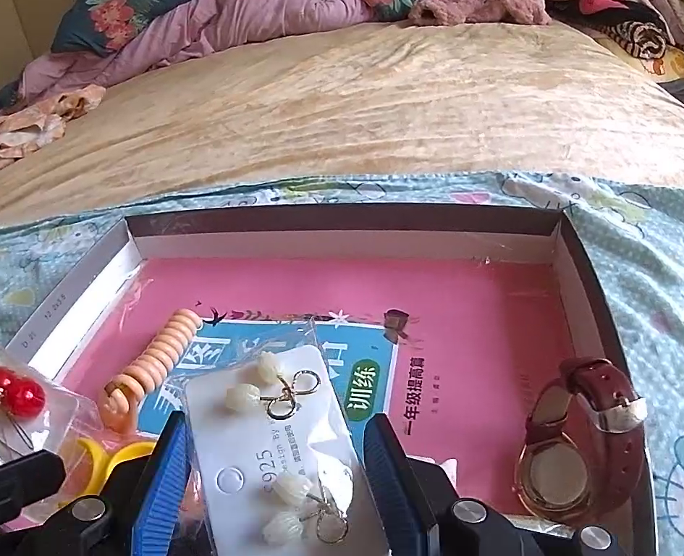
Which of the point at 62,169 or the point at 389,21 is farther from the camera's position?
the point at 389,21

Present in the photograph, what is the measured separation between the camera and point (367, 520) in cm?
9.7

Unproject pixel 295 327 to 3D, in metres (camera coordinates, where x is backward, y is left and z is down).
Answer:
(-0.236, 0.025, 0.026)

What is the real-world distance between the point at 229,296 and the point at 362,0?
4.257 feet

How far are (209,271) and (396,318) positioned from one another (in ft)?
0.427

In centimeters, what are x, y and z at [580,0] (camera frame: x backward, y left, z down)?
(-110.5, -82.2, -92.3)

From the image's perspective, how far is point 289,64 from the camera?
0.854m

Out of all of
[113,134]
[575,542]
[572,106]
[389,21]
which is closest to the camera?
[575,542]

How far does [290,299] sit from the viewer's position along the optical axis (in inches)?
10.10

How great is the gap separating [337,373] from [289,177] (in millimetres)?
228

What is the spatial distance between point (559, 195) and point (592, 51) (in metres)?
0.786

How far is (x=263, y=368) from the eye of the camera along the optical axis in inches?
4.92

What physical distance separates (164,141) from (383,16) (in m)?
1.016

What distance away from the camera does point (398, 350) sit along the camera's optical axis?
0.215 m

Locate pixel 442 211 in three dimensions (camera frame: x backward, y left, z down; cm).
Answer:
(-25.7, -6.0, -4.0)

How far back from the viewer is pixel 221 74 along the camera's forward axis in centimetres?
89.8

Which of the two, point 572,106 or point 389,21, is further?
point 389,21

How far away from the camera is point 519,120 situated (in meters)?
0.473

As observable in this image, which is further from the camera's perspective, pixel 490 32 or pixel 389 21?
pixel 389 21

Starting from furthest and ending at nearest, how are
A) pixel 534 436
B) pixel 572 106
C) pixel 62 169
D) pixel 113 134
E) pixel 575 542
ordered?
pixel 113 134 → pixel 62 169 → pixel 572 106 → pixel 534 436 → pixel 575 542

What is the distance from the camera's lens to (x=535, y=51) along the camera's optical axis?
78.0 centimetres

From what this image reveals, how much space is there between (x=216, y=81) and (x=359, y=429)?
2.791 feet

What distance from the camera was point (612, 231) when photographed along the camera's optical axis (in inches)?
10.43
